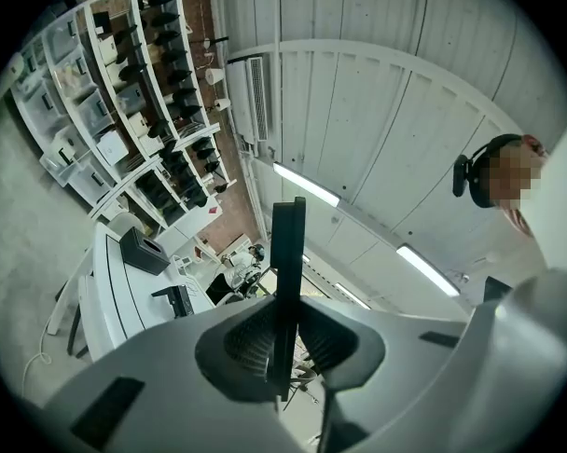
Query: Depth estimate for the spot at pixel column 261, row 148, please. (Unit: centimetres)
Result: Approx. 288.5 centimetres
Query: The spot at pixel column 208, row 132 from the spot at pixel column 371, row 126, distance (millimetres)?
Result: Approx. 2098 millimetres
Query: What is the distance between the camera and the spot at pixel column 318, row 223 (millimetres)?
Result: Approx. 3242 millimetres
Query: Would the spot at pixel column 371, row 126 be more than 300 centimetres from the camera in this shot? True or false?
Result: False
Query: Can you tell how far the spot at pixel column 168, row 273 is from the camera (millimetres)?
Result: Approx. 654 millimetres
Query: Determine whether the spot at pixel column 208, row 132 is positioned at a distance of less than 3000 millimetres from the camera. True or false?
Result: True
